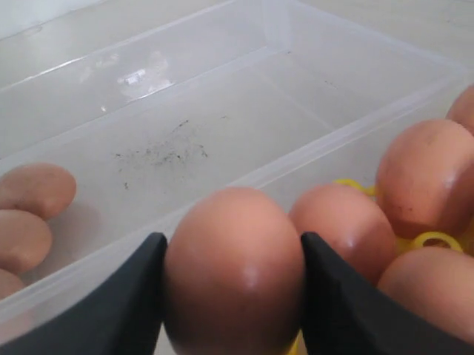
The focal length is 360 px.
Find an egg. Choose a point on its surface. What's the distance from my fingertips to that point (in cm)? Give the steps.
Where the fingertips would meet: pixel (233, 259), depth ≈ 12.0 cm
Egg: pixel (234, 273), depth ≈ 9.0 cm
Forward = object depth - fingertip depth = 9.0 - 12.0 = -3.0 cm
Right of the fingertips ≈ 0.0 cm
Down from the fingertips ≈ -0.5 cm
Total distance = sqrt(forward^2 + right^2 + down^2) = sqrt((-3.0)^2 + 0.0^2 + (-0.5)^2) = 3.0 cm
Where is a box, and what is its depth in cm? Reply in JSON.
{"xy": [280, 97], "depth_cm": 33.0}
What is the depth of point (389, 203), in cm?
15.8
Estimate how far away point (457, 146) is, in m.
0.152
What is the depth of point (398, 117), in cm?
20.2
